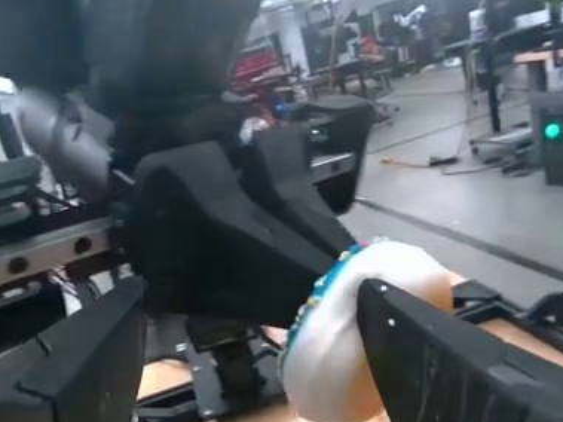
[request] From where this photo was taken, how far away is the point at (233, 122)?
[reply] 18.4 centimeters
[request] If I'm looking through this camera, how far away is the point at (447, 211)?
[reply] 349.4 centimeters
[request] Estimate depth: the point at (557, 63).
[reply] 347.9 centimeters
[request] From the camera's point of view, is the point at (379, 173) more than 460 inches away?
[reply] No
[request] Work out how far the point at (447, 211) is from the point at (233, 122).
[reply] 350.3 centimeters
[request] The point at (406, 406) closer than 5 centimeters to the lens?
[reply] No
